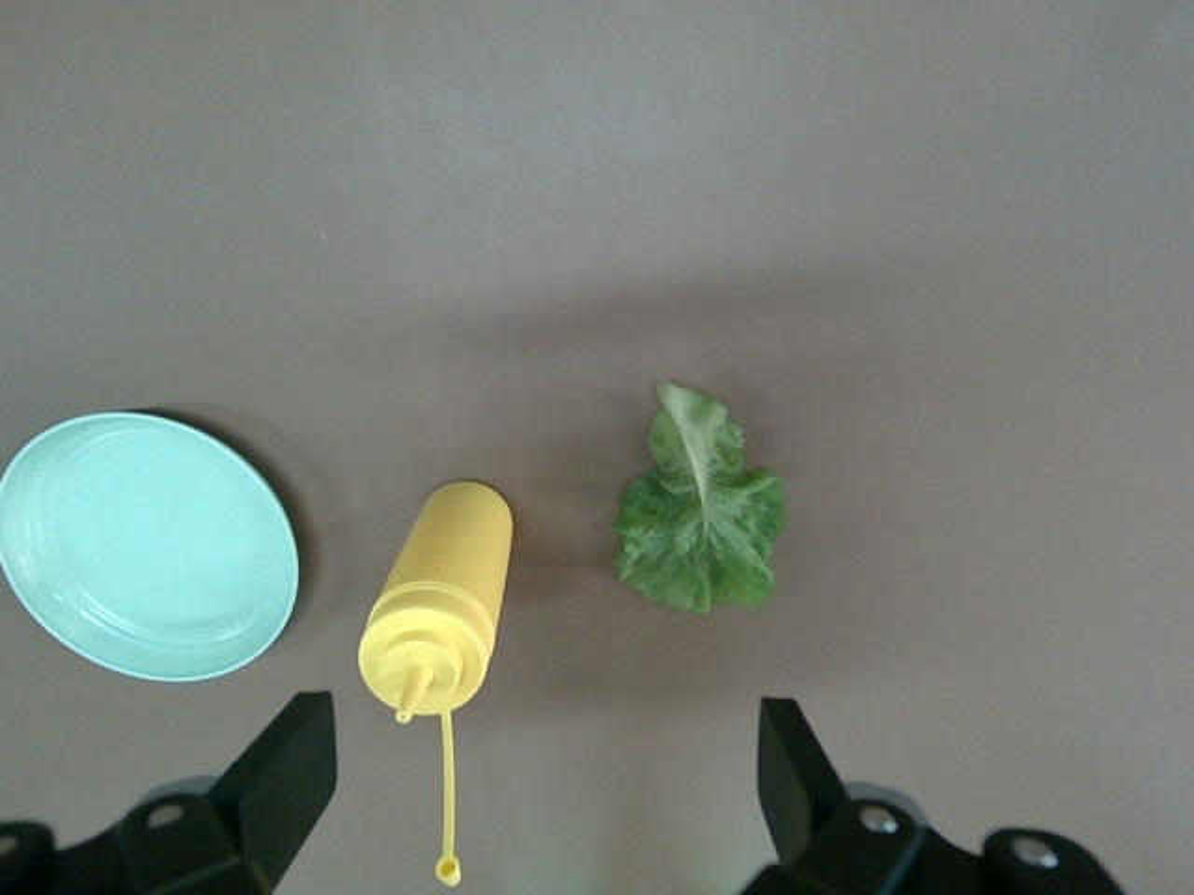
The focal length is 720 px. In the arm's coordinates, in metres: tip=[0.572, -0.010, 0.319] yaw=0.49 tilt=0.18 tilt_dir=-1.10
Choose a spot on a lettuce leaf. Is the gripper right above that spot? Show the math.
Lettuce leaf: at (698, 523)
Spot straight below the gripper: (580, 399)
Error right in the picture ≈ 0.077 m
Error up in the picture ≈ -0.083 m
Picture right, in the arm's axes = (cos(yaw), sin(yaw)) = (cos(0.49), sin(0.49)) = (0.882, 0.471)
Picture up, in the arm's axes = (-sin(yaw), cos(yaw)) = (-0.471, 0.882)
Move = error right · picture right + error up · picture up = 0.077 · (0.882, 0.471) + (-0.083) · (-0.471, 0.882) = (0.107, -0.037) m
Target = tip + move = (0.572, -0.010) + (0.107, -0.037) = (0.679, -0.047) m
Length of the move = √(0.107² + (-0.037)²) = 0.113 m
Lined up (within 0.02 m)? 0.113 ≥ 0.02, so no
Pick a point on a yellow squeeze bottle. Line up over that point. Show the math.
Yellow squeeze bottle: at (430, 638)
Spot straight below the gripper: (580, 399)
Error right in the picture ≈ -0.069 m
Error up in the picture ≈ -0.073 m
Picture right, in the arm's axes = (cos(yaw), sin(yaw)) = (cos(0.49), sin(0.49)) = (0.882, 0.471)
Picture up, in the arm's axes = (-sin(yaw), cos(yaw)) = (-0.471, 0.882)
Move = error right · picture right + error up · picture up = -0.069 · (0.882, 0.471) + (-0.073) · (-0.471, 0.882) = (-0.026, -0.097) m
Target = tip + move = (0.572, -0.010) + (-0.026, -0.097) = (0.546, -0.107) m
Length of the move = √((-0.026)² + (-0.097)²) = 0.100 m
Lined up to begin with (within 0.02 m)? 0.100 ≥ 0.02, so no
